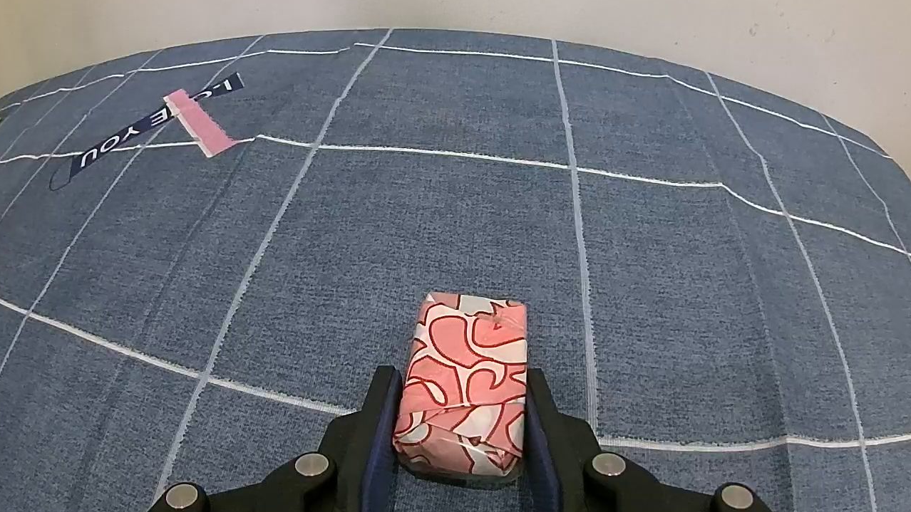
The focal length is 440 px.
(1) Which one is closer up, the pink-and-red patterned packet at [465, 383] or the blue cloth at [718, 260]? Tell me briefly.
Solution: Closer: the pink-and-red patterned packet
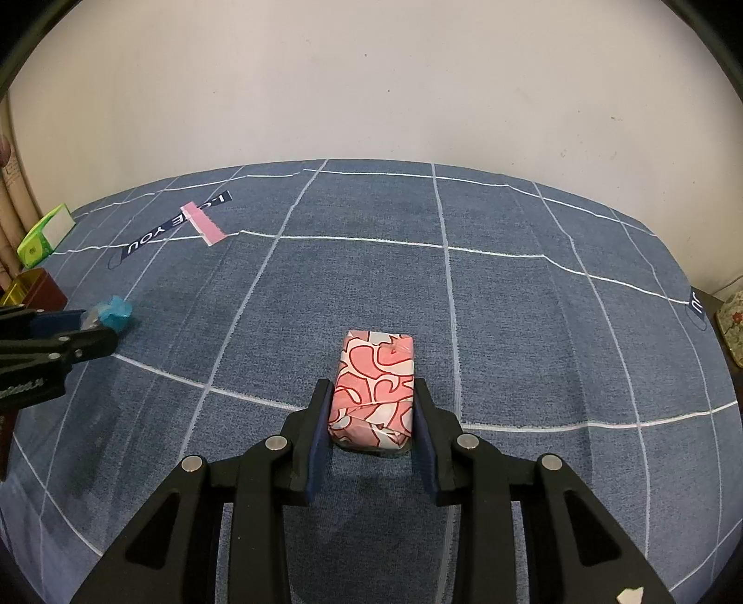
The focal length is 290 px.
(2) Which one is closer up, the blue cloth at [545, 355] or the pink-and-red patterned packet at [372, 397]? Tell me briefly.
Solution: Closer: the pink-and-red patterned packet
